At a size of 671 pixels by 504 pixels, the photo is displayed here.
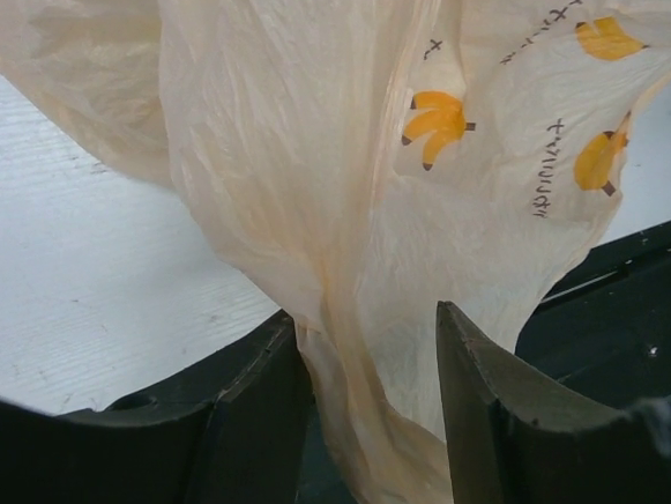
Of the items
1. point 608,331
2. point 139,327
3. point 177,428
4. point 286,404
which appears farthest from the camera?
point 608,331

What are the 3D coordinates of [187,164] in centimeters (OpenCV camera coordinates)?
(-4.2, -2.5, 15.1)

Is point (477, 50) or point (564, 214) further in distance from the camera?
point (477, 50)

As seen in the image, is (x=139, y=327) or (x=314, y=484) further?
(x=314, y=484)

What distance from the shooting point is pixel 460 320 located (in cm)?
11.8

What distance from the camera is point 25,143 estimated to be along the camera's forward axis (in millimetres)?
279

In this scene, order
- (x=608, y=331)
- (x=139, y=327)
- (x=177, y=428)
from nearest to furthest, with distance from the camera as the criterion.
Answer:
(x=177, y=428) → (x=139, y=327) → (x=608, y=331)

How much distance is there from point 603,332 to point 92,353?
379 millimetres

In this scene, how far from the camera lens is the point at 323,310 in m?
0.153

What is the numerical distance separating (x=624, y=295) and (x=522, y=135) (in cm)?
21.1

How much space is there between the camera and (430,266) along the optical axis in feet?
0.904

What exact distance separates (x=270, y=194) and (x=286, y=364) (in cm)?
6.3

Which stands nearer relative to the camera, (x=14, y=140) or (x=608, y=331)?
(x=14, y=140)

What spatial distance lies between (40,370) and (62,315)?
3.3cm

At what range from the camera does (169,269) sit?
0.305 m

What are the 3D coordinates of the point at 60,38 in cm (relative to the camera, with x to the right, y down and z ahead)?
(-13.3, -10.4, 25.9)

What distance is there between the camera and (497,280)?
27.7 centimetres

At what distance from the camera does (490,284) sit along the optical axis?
0.907 ft

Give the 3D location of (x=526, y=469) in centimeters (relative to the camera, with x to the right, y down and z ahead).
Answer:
(2.0, 2.3, 5.0)

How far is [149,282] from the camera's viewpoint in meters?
0.303

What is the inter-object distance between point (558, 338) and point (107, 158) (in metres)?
0.343

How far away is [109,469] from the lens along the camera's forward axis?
0.051 metres
